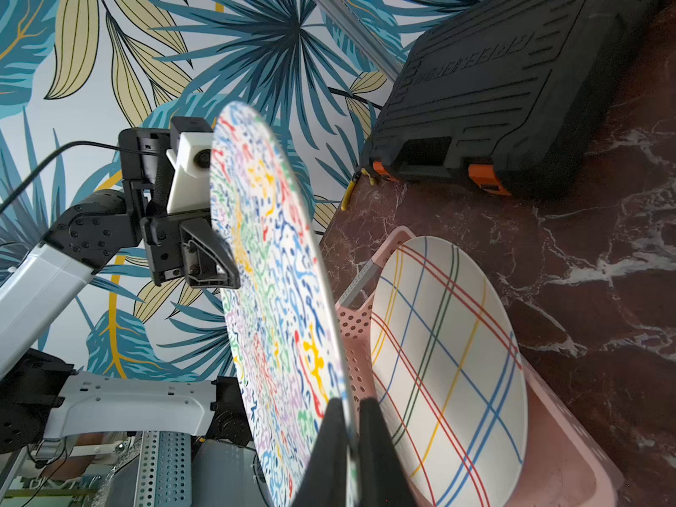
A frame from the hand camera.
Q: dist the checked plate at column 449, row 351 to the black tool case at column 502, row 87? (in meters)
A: Roughly 0.292 m.
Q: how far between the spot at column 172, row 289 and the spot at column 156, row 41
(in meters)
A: Roughly 0.492 m.
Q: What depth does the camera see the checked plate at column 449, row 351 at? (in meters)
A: Roughly 0.278 m.
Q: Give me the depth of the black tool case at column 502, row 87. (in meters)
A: Roughly 0.327 m.
